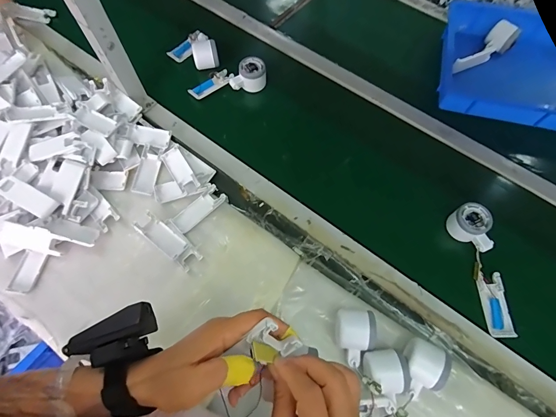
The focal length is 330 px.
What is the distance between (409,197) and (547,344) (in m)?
0.380

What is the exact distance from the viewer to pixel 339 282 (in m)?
0.576

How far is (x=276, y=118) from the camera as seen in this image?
80.0 cm

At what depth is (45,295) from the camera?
0.556 metres

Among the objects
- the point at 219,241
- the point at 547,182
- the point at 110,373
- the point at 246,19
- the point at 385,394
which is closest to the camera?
the point at 110,373

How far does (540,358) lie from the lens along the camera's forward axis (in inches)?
21.07

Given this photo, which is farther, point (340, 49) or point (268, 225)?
point (340, 49)

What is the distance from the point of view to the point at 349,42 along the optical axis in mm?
836

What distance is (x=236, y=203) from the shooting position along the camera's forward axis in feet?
2.080

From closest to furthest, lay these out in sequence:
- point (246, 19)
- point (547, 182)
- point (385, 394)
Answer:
point (385, 394) → point (547, 182) → point (246, 19)

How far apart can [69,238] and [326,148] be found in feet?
1.920

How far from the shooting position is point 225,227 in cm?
60.4

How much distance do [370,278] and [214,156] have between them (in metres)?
0.381

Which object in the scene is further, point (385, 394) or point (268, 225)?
point (268, 225)

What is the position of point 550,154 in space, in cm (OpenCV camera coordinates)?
(56.6, -11.2, 69.0)

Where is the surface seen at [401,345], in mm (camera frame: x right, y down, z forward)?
(190, 212, 512)

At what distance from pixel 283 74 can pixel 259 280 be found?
48.8cm

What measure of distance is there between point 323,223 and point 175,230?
0.890 feet

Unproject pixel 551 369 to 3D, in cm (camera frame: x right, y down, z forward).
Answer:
(43.4, 25.5, 52.5)

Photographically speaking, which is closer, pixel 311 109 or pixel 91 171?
pixel 91 171

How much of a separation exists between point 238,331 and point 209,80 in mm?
619

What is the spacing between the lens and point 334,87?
77.3 centimetres

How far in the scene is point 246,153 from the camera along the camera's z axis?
84.2cm
